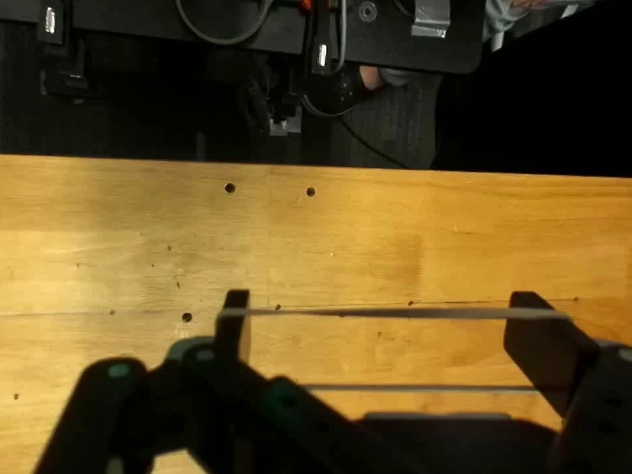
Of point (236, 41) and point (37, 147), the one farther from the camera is point (37, 147).
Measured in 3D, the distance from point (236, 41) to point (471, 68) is 25.8 cm.
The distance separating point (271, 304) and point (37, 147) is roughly 105.4 cm.
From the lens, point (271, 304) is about 49.5 cm away.
